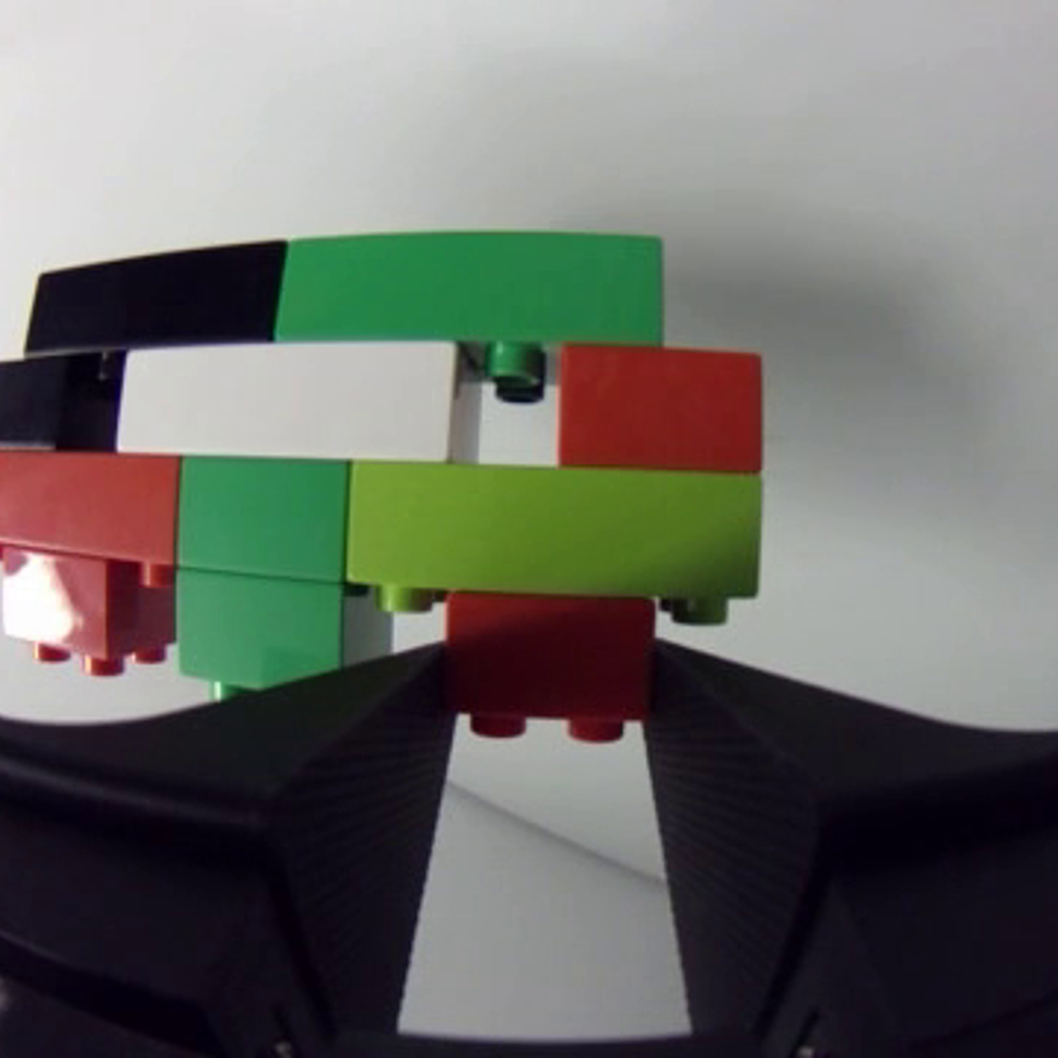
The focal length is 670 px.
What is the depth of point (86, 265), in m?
0.107
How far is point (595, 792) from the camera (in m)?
0.513
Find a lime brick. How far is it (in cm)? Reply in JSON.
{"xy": [536, 530], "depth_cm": 10.0}
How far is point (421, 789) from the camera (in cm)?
8.5
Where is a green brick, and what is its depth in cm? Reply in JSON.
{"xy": [433, 283], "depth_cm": 10.4}
